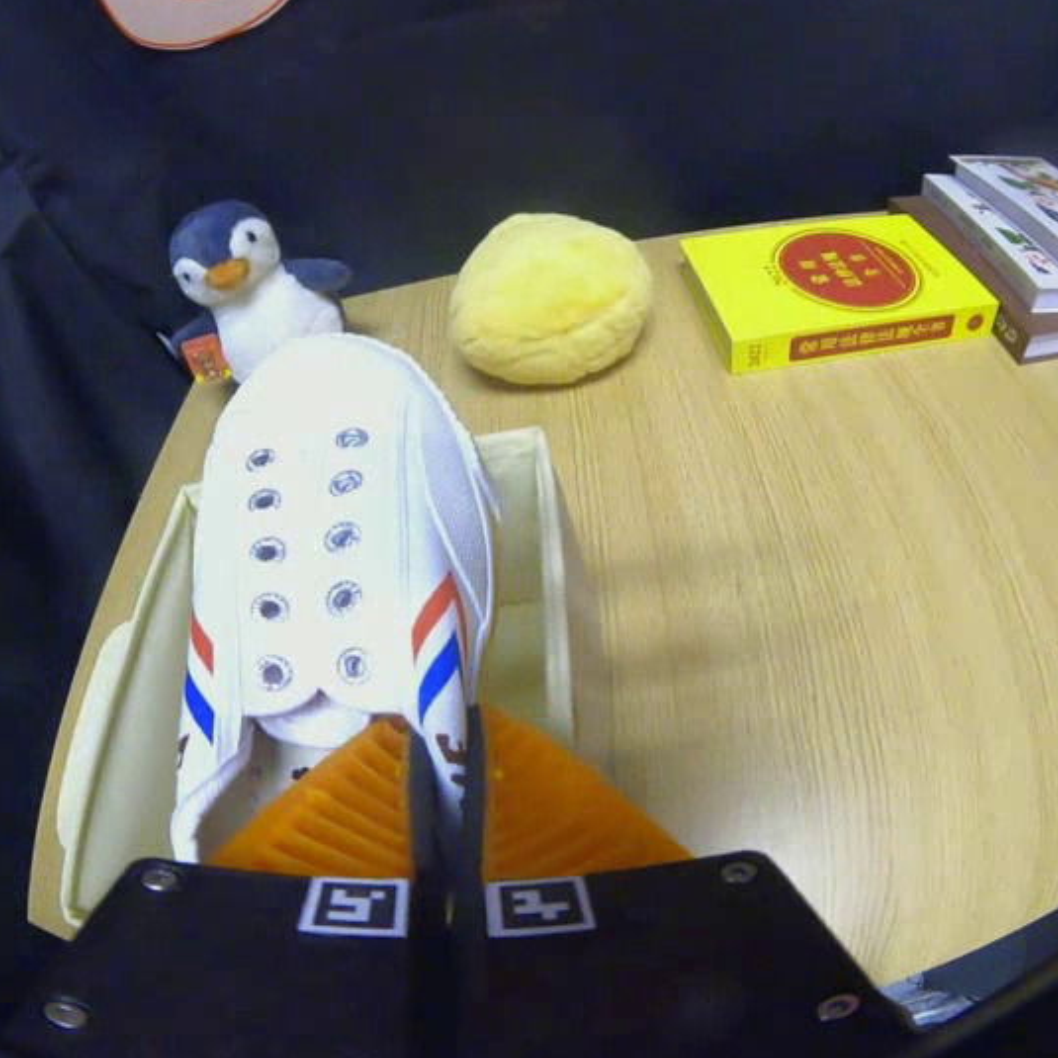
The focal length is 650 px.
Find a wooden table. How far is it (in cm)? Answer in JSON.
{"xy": [940, 596], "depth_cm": 31.7}
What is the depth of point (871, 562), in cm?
35.4
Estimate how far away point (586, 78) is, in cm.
61.0
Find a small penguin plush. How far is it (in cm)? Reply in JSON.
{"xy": [244, 283], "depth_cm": 54.8}
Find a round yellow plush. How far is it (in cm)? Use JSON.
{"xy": [552, 295], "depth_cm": 48.3}
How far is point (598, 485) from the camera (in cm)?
47.1
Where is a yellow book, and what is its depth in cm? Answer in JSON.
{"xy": [837, 287], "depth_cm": 48.8}
